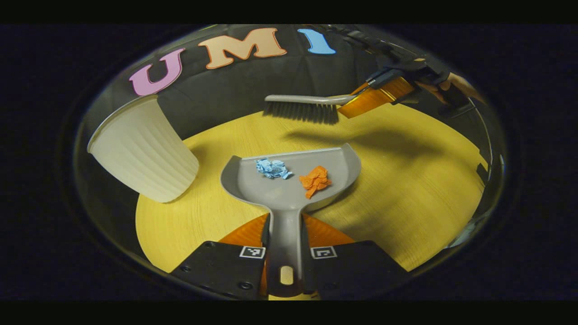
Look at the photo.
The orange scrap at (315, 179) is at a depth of 17.8 cm.
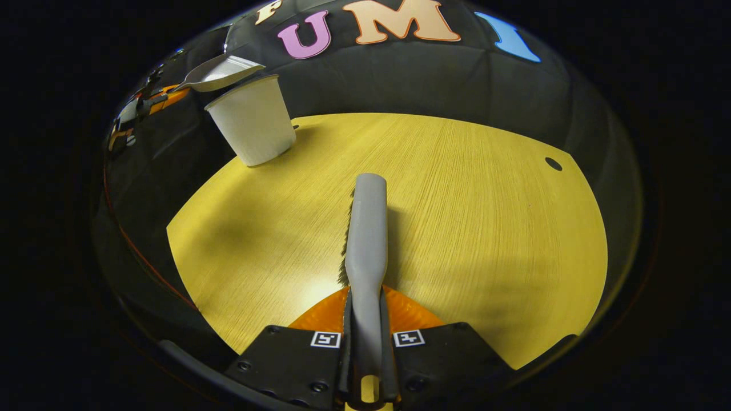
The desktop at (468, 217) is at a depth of 18.0 cm.
